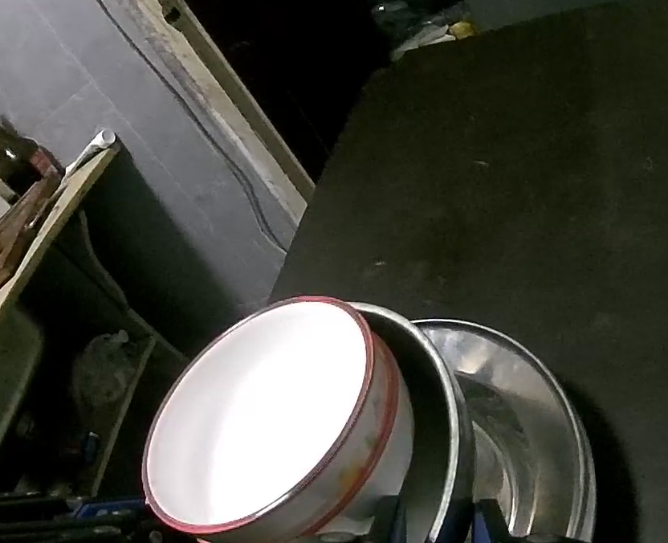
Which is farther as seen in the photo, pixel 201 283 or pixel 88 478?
pixel 201 283

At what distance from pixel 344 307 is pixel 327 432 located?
0.130 ft

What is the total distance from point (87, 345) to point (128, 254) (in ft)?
0.681

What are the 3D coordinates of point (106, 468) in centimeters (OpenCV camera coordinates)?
(-46.7, 37.0, 107.7)

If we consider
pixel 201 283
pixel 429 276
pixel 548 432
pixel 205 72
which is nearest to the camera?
pixel 548 432

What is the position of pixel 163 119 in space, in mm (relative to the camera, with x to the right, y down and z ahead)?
(-294, -263, 963)

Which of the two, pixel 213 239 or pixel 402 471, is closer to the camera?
pixel 402 471

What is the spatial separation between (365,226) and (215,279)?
2.920ft

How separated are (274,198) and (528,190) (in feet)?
2.520

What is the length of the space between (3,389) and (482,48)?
2.857ft

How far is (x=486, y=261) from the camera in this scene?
30.1cm

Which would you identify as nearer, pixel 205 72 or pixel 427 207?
pixel 427 207

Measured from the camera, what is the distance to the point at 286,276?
1.285 feet

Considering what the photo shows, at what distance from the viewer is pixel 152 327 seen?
1.231 meters

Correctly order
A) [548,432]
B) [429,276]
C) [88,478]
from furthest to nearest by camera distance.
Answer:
[88,478], [429,276], [548,432]

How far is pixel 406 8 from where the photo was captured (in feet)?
5.052

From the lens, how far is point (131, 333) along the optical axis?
121.0 cm

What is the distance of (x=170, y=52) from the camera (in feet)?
2.866

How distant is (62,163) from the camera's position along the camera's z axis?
1068 millimetres

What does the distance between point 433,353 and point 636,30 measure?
387 millimetres

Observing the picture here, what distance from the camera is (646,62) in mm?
359

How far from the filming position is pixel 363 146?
0.465 m

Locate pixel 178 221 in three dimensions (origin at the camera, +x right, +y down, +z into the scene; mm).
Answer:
(-304, -103, 1131)
